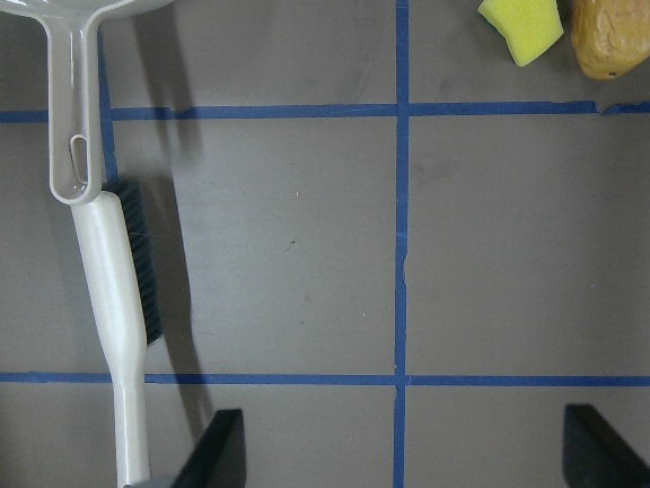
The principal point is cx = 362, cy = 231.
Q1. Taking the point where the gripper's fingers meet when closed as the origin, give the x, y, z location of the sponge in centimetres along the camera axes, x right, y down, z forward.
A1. (10.0, -21.5, 21.0)

